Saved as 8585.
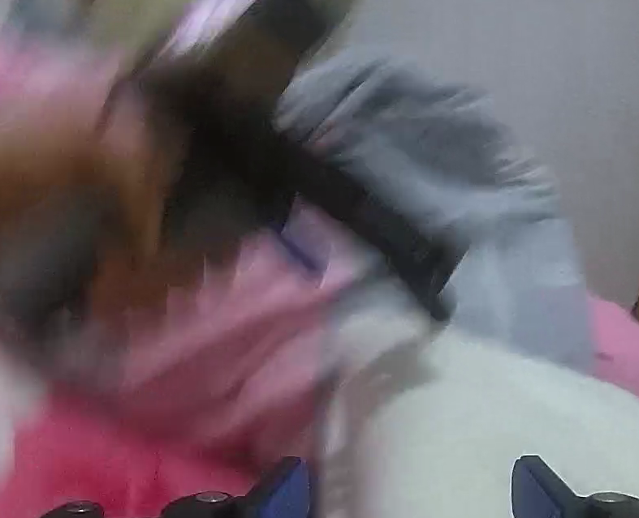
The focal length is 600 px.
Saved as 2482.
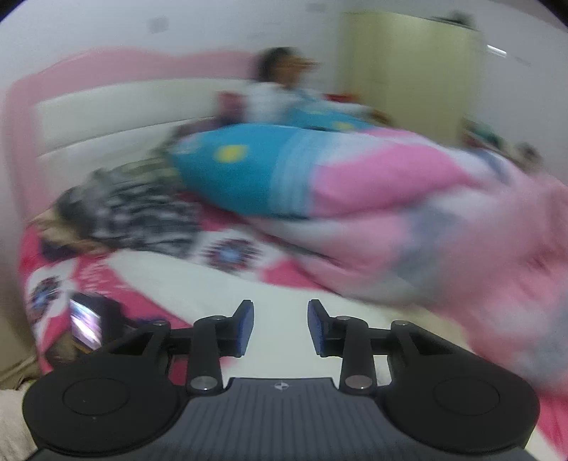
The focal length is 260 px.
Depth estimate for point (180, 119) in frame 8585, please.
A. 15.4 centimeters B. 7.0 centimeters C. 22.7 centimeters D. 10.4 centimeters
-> C
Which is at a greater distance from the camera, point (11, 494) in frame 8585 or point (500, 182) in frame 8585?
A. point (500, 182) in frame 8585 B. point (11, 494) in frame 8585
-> A
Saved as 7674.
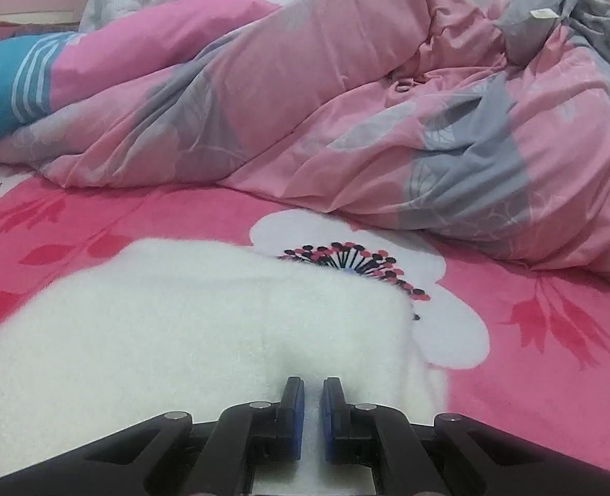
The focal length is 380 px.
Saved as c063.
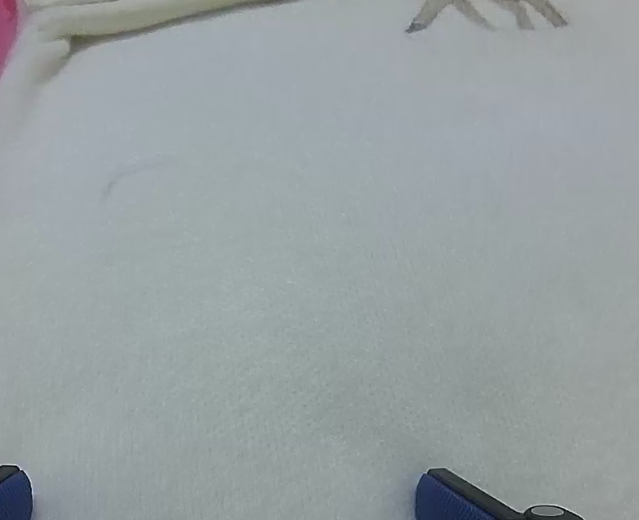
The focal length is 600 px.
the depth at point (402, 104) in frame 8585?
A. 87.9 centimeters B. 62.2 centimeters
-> B
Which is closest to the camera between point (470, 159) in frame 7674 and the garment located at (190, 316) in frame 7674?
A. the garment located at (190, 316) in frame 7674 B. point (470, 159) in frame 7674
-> A
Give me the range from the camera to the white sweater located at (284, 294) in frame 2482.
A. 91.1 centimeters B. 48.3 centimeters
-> B
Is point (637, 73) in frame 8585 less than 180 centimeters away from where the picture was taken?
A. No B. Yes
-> A
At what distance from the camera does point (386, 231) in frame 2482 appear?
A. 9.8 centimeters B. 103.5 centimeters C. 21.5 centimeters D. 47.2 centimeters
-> D
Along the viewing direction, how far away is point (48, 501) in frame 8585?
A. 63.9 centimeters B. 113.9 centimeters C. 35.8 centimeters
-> C
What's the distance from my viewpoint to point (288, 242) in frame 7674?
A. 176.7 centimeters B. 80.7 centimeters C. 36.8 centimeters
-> C
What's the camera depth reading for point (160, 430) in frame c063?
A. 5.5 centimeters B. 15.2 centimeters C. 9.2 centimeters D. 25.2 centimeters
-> B
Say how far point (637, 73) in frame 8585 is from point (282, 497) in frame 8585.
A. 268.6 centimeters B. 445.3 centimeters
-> A
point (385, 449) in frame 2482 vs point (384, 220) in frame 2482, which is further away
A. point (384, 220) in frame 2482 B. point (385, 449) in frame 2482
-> A
